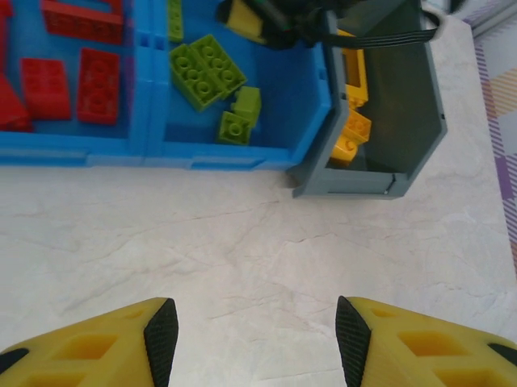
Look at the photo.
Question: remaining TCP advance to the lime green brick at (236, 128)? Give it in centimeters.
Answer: 26.7 cm in the pointing direction.

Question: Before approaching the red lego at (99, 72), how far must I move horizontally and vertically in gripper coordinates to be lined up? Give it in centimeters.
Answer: The sideways and vertical offset from the gripper's axis to the red lego at (99, 72) is 14.0 cm to the left and 4.7 cm up.

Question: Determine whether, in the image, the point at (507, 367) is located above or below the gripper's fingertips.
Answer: In the image, the point at (507, 367) is below the gripper's fingertips.

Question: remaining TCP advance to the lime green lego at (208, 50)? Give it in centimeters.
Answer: 31.0 cm in the pointing direction.

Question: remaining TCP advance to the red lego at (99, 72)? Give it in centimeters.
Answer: 23.7 cm in the pointing direction.

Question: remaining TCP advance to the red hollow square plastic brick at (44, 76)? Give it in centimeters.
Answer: 21.5 cm in the pointing direction.

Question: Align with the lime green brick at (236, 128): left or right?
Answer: Left, judging by the image.

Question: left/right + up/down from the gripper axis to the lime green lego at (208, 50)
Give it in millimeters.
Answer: The sideways and vertical offset from the gripper's axis to the lime green lego at (208, 50) is 49 mm to the left and 63 mm up.

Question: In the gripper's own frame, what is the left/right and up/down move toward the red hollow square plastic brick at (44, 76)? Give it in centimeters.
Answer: Shift 17.8 cm to the left and 4.6 cm up.

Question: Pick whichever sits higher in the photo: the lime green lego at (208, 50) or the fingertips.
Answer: The lime green lego at (208, 50) is higher in the photo.

